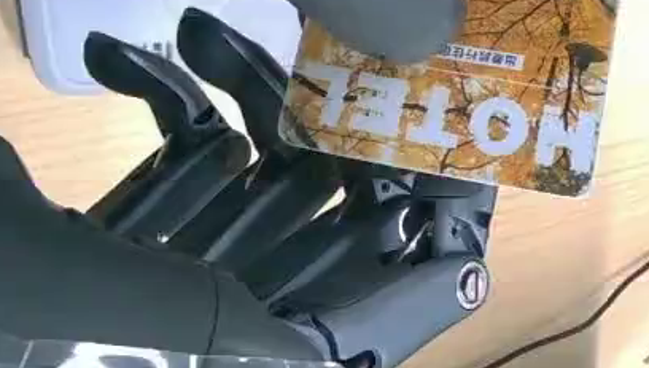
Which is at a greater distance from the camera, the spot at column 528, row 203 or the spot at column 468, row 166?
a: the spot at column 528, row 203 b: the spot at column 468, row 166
a
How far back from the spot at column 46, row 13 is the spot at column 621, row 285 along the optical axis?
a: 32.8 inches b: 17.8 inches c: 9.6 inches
c
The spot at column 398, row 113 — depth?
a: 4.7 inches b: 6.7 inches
a
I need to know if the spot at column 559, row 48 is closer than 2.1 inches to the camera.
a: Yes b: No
b
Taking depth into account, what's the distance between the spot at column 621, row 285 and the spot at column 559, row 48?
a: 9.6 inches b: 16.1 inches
b
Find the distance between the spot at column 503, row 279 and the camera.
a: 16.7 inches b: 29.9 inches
a
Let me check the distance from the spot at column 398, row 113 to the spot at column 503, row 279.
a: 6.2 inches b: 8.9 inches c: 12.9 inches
c
